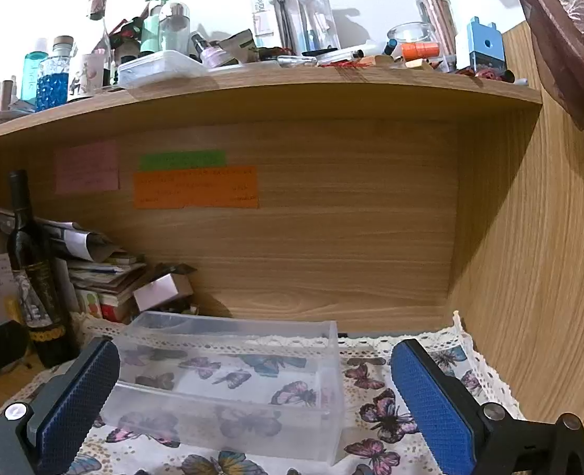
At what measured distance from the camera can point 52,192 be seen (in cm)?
48.6

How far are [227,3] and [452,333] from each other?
627 millimetres

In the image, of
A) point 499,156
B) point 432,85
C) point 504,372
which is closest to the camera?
point 432,85

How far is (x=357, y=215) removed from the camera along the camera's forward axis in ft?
1.582

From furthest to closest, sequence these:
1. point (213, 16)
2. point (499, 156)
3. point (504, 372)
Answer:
point (213, 16) → point (499, 156) → point (504, 372)

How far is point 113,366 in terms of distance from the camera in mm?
92

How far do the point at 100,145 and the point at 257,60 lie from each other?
36.5 centimetres

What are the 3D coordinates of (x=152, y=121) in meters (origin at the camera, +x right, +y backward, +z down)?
(-0.180, -0.380, -0.156)

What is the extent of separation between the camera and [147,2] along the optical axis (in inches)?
14.34

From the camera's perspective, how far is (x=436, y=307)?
0.505 metres

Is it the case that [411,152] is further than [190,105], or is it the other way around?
[411,152]

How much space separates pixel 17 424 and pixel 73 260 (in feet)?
1.508

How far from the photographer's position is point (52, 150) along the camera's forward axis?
0.467 m

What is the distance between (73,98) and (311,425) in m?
0.412

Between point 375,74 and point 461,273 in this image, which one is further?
point 461,273

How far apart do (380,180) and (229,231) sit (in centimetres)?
24.3

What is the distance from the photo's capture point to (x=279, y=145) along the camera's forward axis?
464 millimetres

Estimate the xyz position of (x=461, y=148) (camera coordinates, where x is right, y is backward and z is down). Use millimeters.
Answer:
(262, -436, -136)

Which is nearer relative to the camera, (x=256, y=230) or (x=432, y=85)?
(x=432, y=85)

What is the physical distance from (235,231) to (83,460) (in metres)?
0.382

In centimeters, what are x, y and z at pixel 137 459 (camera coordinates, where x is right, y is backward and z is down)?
(-14.2, -22.9, 21.2)

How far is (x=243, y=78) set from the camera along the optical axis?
24.5 cm

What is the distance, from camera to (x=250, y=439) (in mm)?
252
